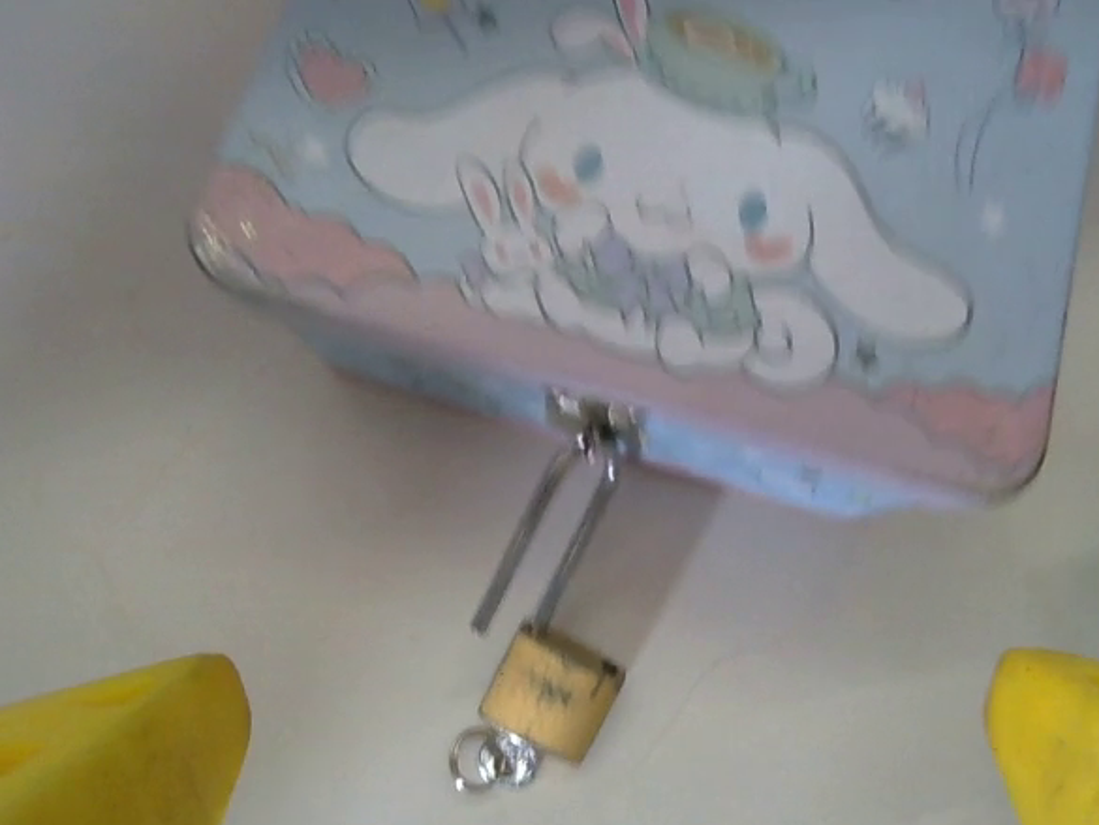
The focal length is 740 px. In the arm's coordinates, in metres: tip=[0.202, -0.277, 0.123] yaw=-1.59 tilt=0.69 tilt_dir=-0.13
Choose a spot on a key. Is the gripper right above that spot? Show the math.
Key: pixel (493, 762)
Where the gripper would land: (582, 639)
Offset right in the image ≈ -0.024 m
Offset up in the image ≈ -0.031 m
Image right, in the arm's axes = (cos(yaw), sin(yaw)) = (cos(-1.59), sin(-1.59)) = (-0.019, -1.000)
Image up, in the arm's axes = (-sin(yaw), cos(yaw)) = (1.000, -0.019)
Move = offset right × image right + offset up × image up = -0.024 × (-0.019, -1.000) + (-0.031) × (1.000, -0.019) = (-0.031, 0.025) m
Goal = tip + move = (0.202, -0.277) + (-0.031, 0.025) = (0.171, -0.252) m
Length of the move = √((-0.031)² + 0.025²) = 0.040 m
Lined up (within 0.02 m)? 0.040 ≥ 0.02, so no
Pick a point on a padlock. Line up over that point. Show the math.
Padlock: pixel (549, 696)
Where the gripper would land: (582, 639)
Offset right in the image ≈ -0.009 m
Offset up in the image ≈ -0.013 m
Image right, in the arm's axes = (cos(yaw), sin(yaw)) = (cos(-1.59), sin(-1.59)) = (-0.019, -1.000)
Image up, in the arm's axes = (-sin(yaw), cos(yaw)) = (1.000, -0.019)
Move = offset right × image right + offset up × image up = -0.009 × (-0.019, -1.000) + (-0.013) × (1.000, -0.019) = (-0.013, 0.009) m
Goal = tip + move = (0.202, -0.277) + (-0.013, 0.009) = (0.189, -0.268) m
Length of the move = √((-0.013)² + 0.009²) = 0.016 m
Already lined up (within 0.02 m)? 0.016 < 0.02, so yes
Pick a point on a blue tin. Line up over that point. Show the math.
Blue tin: pixel (658, 192)
Where the gripper would land: (582, 639)
Offset right in the image ≈ 0.013 m
Offset up in the image ≈ 0.091 m
Image right, in the arm's axes = (cos(yaw), sin(yaw)) = (cos(-1.59), sin(-1.59)) = (-0.019, -1.000)
Image up, in the arm's axes = (-sin(yaw), cos(yaw)) = (1.000, -0.019)
Move = offset right × image right + offset up × image up = 0.013 × (-0.019, -1.000) + 0.091 × (1.000, -0.019) = (0.091, -0.015) m
Goal = tip + move = (0.202, -0.277) + (0.091, -0.015) = (0.293, -0.292) m
Length of the move = √(0.091² + (-0.015)²) = 0.092 m
Already lined up (within 0.02 m)? 0.092 ≥ 0.02, so no
